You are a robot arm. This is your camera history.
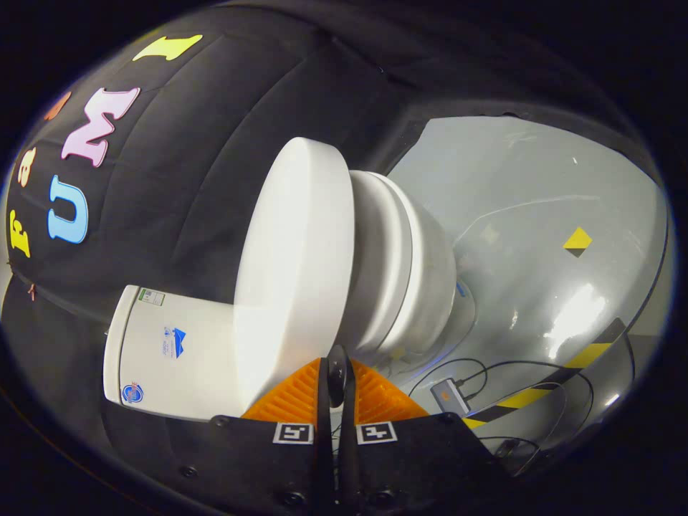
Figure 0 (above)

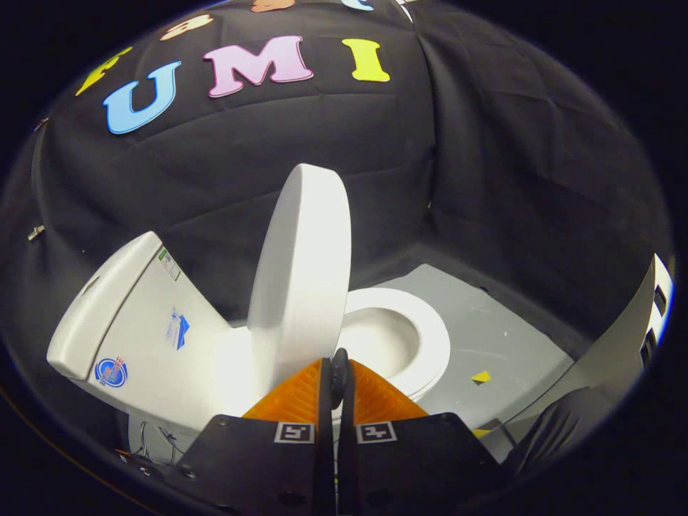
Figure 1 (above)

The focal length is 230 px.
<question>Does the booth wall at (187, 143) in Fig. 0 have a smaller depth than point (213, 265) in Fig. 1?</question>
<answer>yes</answer>
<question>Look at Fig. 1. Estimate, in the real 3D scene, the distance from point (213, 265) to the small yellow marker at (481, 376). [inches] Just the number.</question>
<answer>47.3</answer>
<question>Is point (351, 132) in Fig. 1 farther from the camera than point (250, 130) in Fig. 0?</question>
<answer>yes</answer>
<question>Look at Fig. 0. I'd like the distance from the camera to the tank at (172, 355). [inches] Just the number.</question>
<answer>13.5</answer>
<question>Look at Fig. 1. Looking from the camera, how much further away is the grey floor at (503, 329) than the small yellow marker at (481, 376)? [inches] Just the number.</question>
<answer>6.8</answer>
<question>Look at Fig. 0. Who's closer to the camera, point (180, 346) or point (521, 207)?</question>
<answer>point (180, 346)</answer>
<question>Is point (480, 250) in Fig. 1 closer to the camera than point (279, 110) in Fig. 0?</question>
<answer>no</answer>
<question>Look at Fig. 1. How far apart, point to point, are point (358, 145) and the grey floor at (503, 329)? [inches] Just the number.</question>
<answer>43.3</answer>
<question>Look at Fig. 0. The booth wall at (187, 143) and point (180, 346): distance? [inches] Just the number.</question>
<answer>28.8</answer>
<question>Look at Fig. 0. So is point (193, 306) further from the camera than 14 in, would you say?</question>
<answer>yes</answer>
